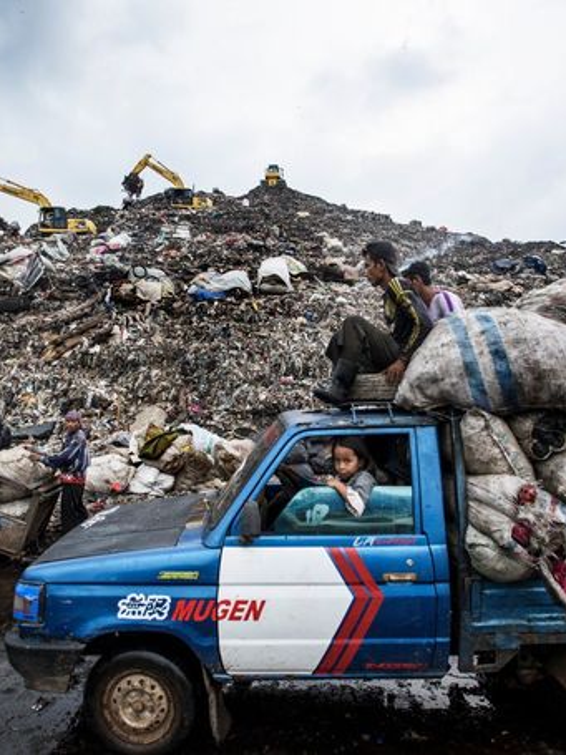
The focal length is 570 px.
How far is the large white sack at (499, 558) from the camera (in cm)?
276.0
